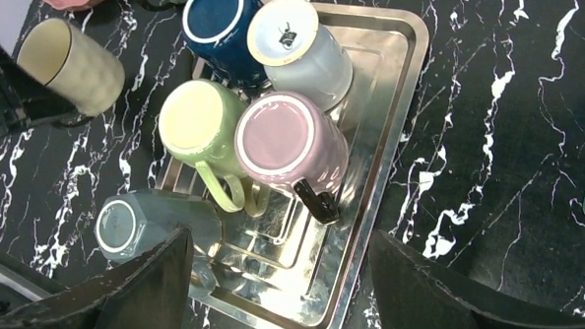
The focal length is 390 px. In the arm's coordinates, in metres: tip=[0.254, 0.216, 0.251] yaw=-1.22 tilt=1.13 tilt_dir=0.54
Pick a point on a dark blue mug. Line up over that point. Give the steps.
Dark blue mug: at (223, 6)
Going straight down, the gripper lands at: (380, 260)
Gap right in the image ≈ -0.119 m
Gap up in the image ≈ 0.242 m
Image right, in the arm's axes = (cos(yaw), sin(yaw)) = (cos(-1.22), sin(-1.22)) = (0.344, -0.939)
Image up, in the arm's axes = (-sin(yaw), cos(yaw)) = (0.939, 0.344)
Move = gap right · image right + gap up · image up = -0.119 · (0.344, -0.939) + 0.242 · (0.939, 0.344) = (0.186, 0.195) m
Goal = tip + move = (0.254, 0.216) + (0.186, 0.195) = (0.440, 0.411) m
Distance to move = √(0.186² + 0.195²) = 0.269 m
Lined up before the move (within 0.02 m)? 0.269 ≥ 0.02, so no
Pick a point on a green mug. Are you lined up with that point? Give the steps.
Green mug: at (200, 114)
Going straight down, the gripper lands at: (380, 260)
Gap right in the image ≈ -0.139 m
Gap up in the image ≈ 0.132 m
Image right, in the arm's axes = (cos(yaw), sin(yaw)) = (cos(-1.22), sin(-1.22)) = (0.344, -0.939)
Image up, in the arm's axes = (-sin(yaw), cos(yaw)) = (0.939, 0.344)
Move = gap right · image right + gap up · image up = -0.139 · (0.344, -0.939) + 0.132 · (0.939, 0.344) = (0.076, 0.176) m
Goal = tip + move = (0.254, 0.216) + (0.076, 0.176) = (0.330, 0.392) m
Distance to move = √(0.076² + 0.176²) = 0.192 m
Lined up (within 0.02 m)? 0.192 ≥ 0.02, so no
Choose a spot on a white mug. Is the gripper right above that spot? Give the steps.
White mug: at (60, 56)
Going straight down, the gripper lands at: (380, 260)
Gap right in the image ≈ -0.307 m
Gap up in the image ≈ 0.220 m
Image right, in the arm's axes = (cos(yaw), sin(yaw)) = (cos(-1.22), sin(-1.22)) = (0.344, -0.939)
Image up, in the arm's axes = (-sin(yaw), cos(yaw)) = (0.939, 0.344)
Move = gap right · image right + gap up · image up = -0.307 · (0.344, -0.939) + 0.220 · (0.939, 0.344) = (0.101, 0.364) m
Goal = tip + move = (0.254, 0.216) + (0.101, 0.364) = (0.355, 0.580) m
Distance to move = √(0.101² + 0.364²) = 0.378 m
Lined up (within 0.02 m)? 0.378 ≥ 0.02, so no
